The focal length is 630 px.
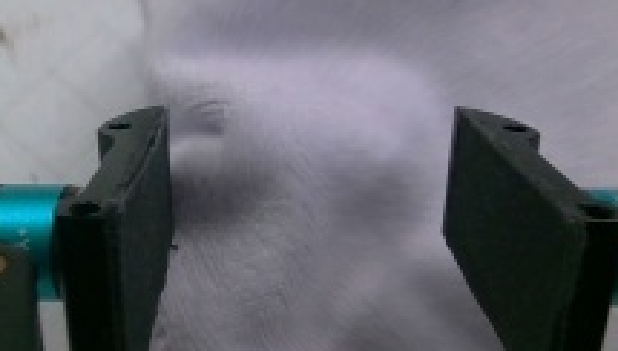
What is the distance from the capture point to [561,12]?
0.16 meters

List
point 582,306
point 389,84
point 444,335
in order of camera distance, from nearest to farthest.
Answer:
point 582,306 → point 444,335 → point 389,84

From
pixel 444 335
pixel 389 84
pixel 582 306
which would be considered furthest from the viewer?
pixel 389 84

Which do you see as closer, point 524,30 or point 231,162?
point 231,162

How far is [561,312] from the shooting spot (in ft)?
0.24

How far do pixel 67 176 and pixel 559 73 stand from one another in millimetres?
125

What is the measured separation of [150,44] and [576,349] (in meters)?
0.12

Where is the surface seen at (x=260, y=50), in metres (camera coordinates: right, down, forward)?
(-0.012, -0.030, 0.150)

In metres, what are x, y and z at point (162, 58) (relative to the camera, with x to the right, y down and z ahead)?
(-0.036, -0.028, 0.147)

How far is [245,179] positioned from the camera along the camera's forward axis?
0.401ft

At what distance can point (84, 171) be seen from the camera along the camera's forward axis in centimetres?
14.8

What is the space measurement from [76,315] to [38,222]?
1.3cm

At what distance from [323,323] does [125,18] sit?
102 millimetres

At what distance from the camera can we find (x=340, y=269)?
0.407 ft

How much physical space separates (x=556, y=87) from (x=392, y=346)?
0.274ft

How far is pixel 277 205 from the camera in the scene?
0.12 metres

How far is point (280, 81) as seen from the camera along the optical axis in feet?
0.47

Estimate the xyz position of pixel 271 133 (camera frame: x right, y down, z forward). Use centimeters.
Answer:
(-0.8, -0.9, 12.5)

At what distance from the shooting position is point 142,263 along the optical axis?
81 millimetres

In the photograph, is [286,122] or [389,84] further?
[389,84]

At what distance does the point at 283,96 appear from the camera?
0.447 ft

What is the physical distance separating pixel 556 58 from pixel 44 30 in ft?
0.44

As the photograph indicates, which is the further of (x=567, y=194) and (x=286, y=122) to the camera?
(x=286, y=122)
